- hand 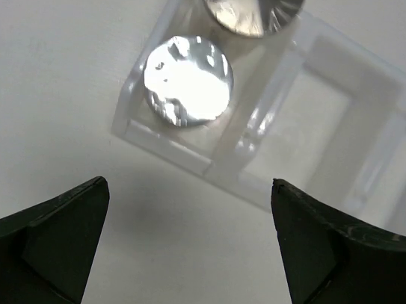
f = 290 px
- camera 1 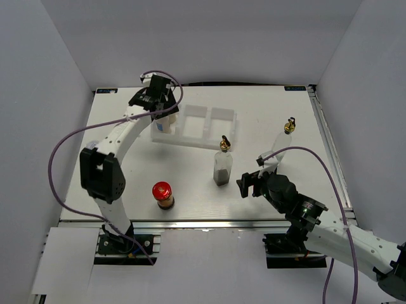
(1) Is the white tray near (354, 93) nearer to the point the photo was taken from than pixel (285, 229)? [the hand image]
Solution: No.
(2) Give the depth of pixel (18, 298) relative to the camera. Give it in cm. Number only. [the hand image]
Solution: 7.7
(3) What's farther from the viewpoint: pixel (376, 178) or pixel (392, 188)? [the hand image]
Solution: pixel (392, 188)
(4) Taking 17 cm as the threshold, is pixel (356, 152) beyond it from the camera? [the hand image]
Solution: Yes.
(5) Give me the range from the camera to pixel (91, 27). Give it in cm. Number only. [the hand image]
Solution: 30.7
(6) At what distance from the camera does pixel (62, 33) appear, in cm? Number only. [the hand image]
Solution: 30.4
